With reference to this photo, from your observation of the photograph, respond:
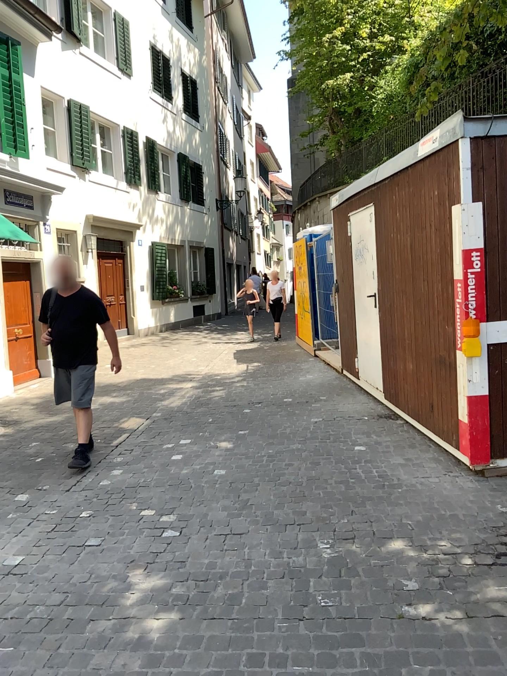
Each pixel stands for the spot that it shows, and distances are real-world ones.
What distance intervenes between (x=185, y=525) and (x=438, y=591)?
1.58m

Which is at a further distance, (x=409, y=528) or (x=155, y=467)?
(x=155, y=467)

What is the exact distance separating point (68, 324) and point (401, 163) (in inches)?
120

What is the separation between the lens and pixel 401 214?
481cm

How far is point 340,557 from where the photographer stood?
9.82ft

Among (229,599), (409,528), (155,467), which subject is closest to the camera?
(229,599)

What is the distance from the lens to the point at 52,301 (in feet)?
15.9

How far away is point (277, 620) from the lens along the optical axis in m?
2.51

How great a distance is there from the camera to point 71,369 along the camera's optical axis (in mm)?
4961

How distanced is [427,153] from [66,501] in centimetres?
363

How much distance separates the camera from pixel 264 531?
338cm

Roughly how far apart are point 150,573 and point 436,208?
319 centimetres

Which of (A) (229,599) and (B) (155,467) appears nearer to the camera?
(A) (229,599)

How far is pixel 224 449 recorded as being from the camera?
499cm

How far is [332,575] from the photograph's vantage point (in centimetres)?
282

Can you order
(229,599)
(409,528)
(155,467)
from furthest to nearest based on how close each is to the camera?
(155,467) > (409,528) > (229,599)

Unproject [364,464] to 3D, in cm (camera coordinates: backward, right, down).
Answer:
(-435, 85, 99)

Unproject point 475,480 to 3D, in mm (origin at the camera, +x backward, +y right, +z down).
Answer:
(-3875, 1516, 993)

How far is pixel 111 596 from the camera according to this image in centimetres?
279

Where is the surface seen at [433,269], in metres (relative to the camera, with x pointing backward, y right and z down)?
(-4.41, 1.40, -0.52)

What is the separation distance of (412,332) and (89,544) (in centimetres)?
308

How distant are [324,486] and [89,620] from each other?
74.6 inches
